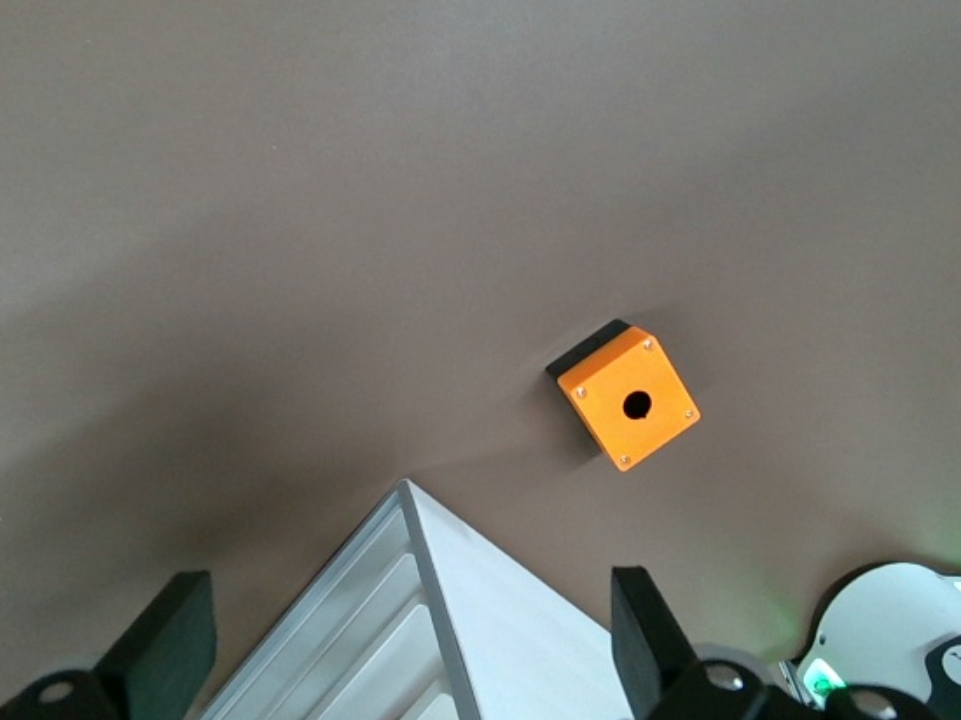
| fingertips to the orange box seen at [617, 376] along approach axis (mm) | 310 |
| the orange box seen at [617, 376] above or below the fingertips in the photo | above |
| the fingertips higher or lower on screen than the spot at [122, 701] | higher |
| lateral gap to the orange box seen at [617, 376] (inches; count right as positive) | 5 |
